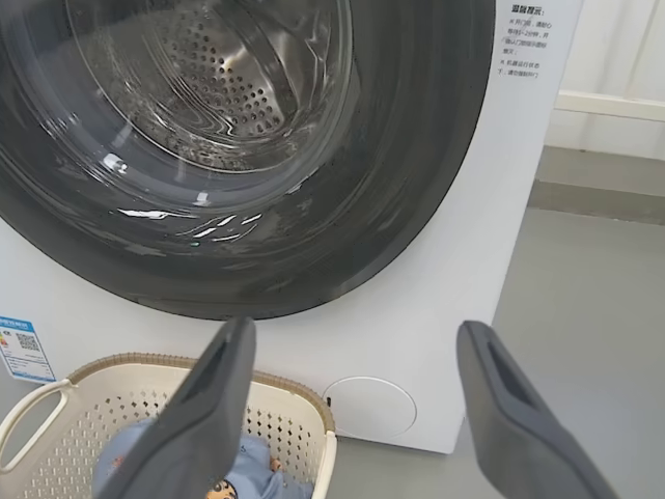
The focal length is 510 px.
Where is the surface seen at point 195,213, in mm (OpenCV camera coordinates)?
(-123, -32, 457)

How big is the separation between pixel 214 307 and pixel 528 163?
0.967 feet

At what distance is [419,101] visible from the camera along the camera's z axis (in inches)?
13.08

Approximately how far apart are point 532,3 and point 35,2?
0.387 metres

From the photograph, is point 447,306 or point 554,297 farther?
point 554,297

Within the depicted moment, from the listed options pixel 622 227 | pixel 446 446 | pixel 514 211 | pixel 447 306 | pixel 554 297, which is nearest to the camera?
pixel 514 211

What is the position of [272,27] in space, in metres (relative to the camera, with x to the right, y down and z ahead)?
(-0.048, -0.180, 0.410)

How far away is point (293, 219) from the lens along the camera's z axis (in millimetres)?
416

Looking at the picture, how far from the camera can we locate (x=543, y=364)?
0.741 metres

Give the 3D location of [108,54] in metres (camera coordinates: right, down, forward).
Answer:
(-0.198, -0.173, 0.448)

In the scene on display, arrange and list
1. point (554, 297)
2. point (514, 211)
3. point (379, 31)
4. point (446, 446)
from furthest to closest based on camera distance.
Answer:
point (554, 297), point (446, 446), point (514, 211), point (379, 31)

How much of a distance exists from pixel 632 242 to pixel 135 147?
102.1 centimetres

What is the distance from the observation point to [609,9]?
3.582 feet

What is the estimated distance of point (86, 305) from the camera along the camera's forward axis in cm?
54.9

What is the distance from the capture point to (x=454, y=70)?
31.2 cm

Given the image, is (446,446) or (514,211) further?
(446,446)

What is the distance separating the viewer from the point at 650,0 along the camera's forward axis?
106.4 centimetres

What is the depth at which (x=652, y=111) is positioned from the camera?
1131mm

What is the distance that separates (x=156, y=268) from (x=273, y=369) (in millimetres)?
175

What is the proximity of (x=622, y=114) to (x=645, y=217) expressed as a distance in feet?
0.798

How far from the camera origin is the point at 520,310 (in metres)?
0.846

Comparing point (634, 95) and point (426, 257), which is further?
point (634, 95)

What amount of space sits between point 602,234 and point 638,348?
1.215 ft
